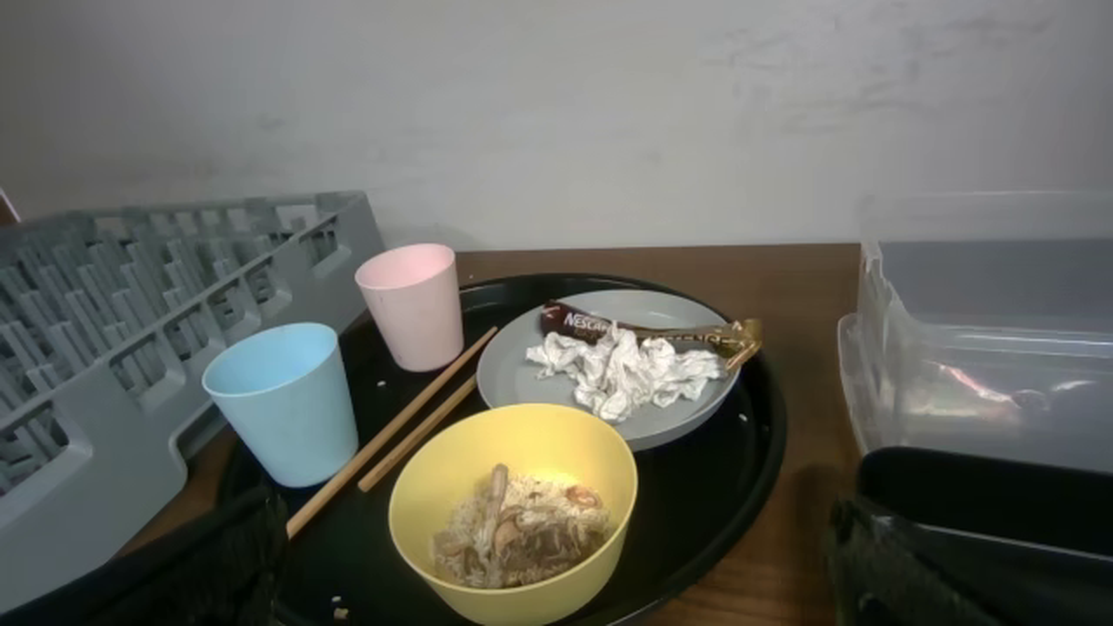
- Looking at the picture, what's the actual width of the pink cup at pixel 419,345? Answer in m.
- Best guess: 0.064 m.
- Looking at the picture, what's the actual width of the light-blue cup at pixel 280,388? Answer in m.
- Best guess: 0.068 m.
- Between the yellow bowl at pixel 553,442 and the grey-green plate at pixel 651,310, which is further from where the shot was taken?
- the grey-green plate
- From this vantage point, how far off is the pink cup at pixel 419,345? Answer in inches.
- Depth: 17.1 in.
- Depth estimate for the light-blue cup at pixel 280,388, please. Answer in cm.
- The depth is 30.6 cm.
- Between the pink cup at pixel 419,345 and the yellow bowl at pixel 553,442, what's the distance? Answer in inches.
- Looks like 6.3 in.
